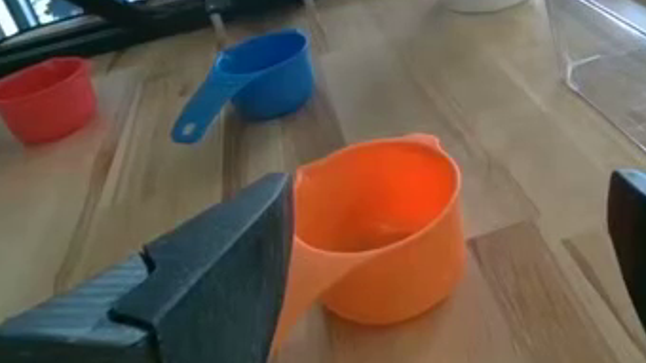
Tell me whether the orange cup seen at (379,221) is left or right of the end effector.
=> left
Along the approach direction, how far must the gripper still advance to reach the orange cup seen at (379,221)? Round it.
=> 19 cm
